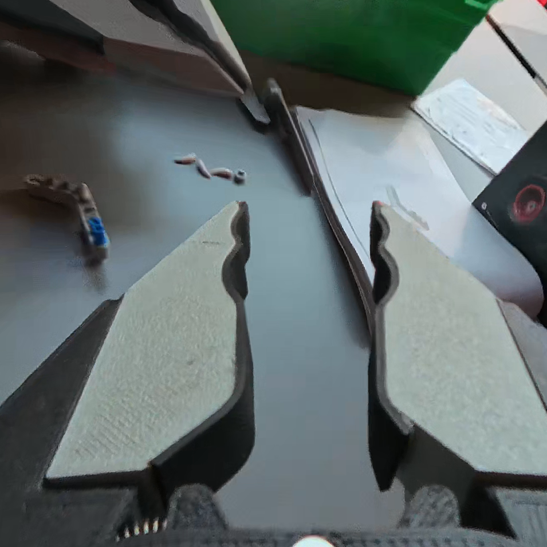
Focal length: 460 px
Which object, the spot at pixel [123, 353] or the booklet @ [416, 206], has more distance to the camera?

booklet @ [416, 206]

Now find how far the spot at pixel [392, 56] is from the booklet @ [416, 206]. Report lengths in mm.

146

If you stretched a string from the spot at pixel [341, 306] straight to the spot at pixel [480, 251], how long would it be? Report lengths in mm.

107

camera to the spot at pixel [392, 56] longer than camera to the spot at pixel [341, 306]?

Yes.

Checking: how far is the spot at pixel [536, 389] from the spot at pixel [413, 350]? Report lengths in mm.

20

